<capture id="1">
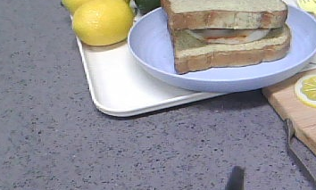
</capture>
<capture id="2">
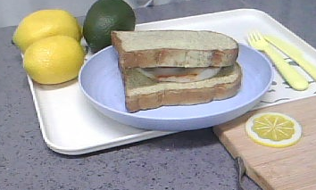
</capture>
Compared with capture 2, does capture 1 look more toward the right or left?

Left.

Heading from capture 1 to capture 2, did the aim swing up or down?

Up.

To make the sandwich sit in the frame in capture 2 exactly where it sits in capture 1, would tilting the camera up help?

No.

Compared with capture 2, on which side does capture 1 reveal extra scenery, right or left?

Left.

